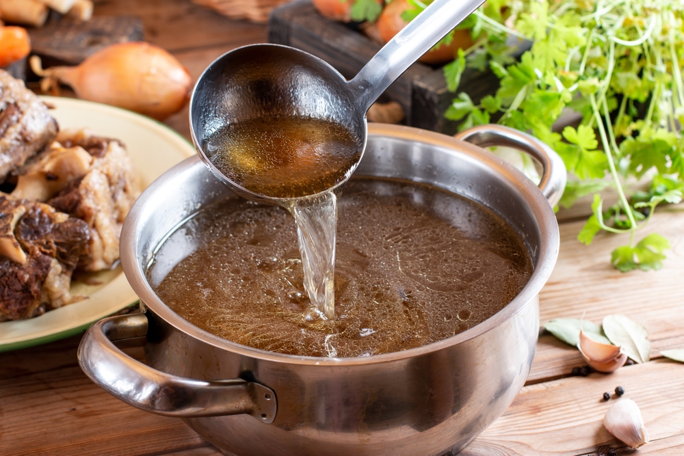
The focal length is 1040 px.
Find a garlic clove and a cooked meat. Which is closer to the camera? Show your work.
Garlic clove: pixel (626, 423), depth ≈ 47.9 cm
Cooked meat: pixel (100, 196), depth ≈ 58.2 cm
Comparison: 47.9 < 58.2
Answer: garlic clove
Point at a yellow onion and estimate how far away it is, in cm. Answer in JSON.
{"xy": [125, 79], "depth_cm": 73.8}
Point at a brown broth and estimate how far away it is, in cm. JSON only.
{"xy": [375, 277], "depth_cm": 50.1}
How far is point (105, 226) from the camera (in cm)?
57.8
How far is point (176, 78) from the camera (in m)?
0.745
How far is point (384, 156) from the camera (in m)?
0.556
